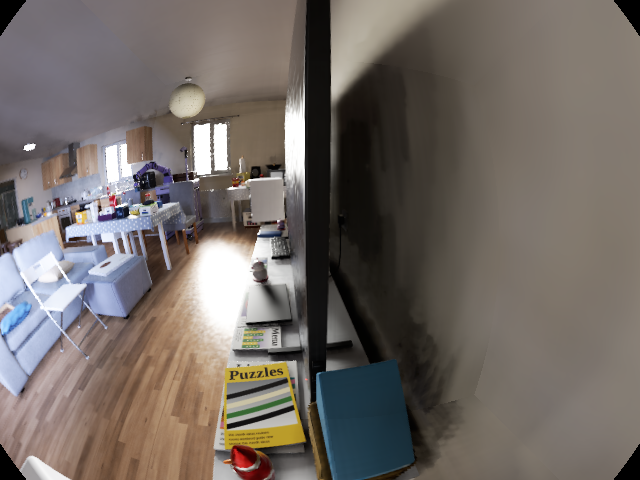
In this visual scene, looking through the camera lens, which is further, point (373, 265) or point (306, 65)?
point (373, 265)

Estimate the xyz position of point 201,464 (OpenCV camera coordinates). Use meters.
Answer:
(-0.537, 1.018, 0.570)

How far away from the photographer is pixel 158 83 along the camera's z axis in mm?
1941

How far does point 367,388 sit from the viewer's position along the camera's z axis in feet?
0.89

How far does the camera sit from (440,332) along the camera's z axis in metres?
0.36

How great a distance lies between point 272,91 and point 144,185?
2.77 m

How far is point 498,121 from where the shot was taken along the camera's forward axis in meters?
0.20

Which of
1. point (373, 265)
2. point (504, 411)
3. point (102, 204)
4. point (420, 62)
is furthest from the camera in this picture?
point (102, 204)

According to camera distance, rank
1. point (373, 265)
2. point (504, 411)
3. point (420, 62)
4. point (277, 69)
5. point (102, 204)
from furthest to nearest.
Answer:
point (102, 204), point (277, 69), point (373, 265), point (420, 62), point (504, 411)

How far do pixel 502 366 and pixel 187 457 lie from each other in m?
1.26

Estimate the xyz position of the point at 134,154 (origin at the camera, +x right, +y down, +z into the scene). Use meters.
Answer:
(-3.722, -1.715, 3.292)

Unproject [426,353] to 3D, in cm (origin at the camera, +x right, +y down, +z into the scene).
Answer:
(22.0, 23.5, 39.7)

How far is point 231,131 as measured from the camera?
12.650 feet

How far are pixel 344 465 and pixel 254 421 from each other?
26.2 centimetres

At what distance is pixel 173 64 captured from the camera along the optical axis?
1591 millimetres

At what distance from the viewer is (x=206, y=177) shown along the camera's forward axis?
4.01 meters

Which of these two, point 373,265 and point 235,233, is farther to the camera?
point 235,233

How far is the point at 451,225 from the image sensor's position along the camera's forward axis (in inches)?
13.14

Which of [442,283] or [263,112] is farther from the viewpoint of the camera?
[263,112]

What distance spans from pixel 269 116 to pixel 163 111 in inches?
85.58

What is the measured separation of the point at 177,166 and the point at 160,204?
2246mm

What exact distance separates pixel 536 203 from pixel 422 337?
13.75 inches

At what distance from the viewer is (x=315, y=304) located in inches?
11.06
